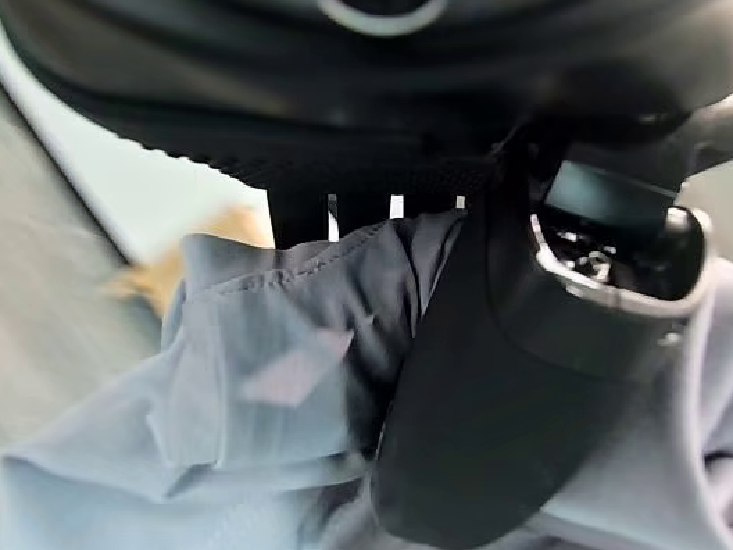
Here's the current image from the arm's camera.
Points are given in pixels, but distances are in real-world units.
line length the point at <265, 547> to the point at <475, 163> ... 11.3 centimetres
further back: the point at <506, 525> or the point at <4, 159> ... the point at <4, 159>
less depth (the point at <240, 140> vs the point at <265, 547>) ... the point at <240, 140>
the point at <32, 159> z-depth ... 118.3 centimetres
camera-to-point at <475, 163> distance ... 7.0 centimetres
